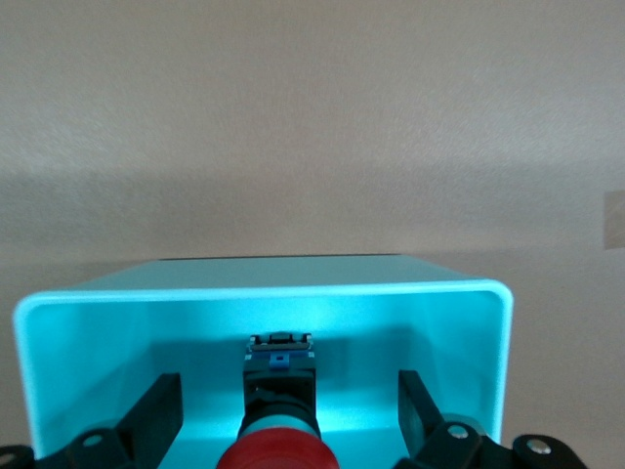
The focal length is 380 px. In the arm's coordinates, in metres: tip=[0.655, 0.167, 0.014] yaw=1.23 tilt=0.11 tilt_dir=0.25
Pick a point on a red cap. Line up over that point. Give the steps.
Red cap: at (270, 448)
Where the gripper would land: (291, 357)
Error right in the picture ≈ -0.006 m
Error up in the picture ≈ 0.013 m (measured parallel to the ground, though from here the point appears below the landing spot)
Picture right, in the arm's axes = (cos(yaw), sin(yaw)) = (cos(1.23), sin(1.23)) = (0.334, 0.942)
Picture up, in the arm's axes = (-sin(yaw), cos(yaw)) = (-0.942, 0.334)
Move = error right * picture right + error up * picture up = -0.006 * (0.334, 0.942) + 0.013 * (-0.942, 0.334) = (-0.014, -0.001) m
Goal = tip + move = (0.655, 0.167) + (-0.014, -0.001) = (0.641, 0.166) m
Distance to move = sqrt((-0.014)^2 + (-0.001)^2) = 0.014 m
Already lined up (within 0.02 m)? 0.014 < 0.02, so yes
